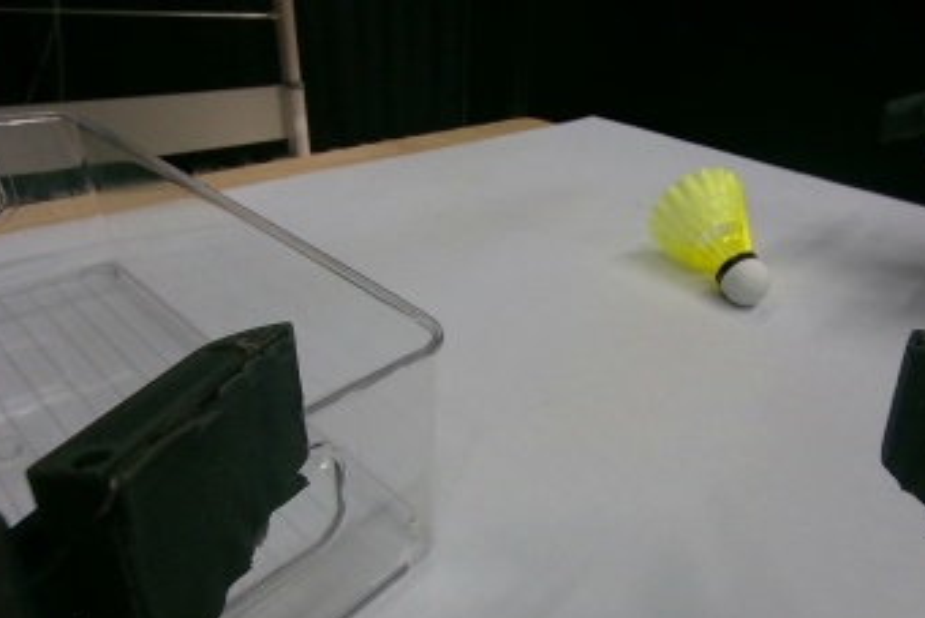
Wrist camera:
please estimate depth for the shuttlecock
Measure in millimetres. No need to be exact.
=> 349
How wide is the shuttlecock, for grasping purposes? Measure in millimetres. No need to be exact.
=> 50
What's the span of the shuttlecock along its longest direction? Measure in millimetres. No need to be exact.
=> 74
